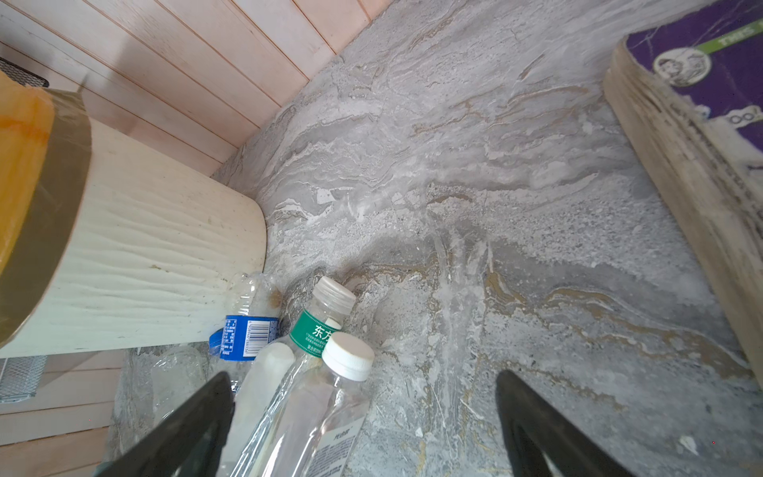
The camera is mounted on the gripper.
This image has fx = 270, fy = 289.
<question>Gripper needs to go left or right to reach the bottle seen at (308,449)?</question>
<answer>Should be left.</answer>
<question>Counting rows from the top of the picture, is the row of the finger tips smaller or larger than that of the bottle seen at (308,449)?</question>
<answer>The row number is smaller for the finger tips.</answer>
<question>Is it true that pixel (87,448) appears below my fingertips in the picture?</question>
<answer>Yes.</answer>
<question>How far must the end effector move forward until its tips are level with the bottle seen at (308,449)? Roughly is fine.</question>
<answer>Around 0.04 m forward.</answer>
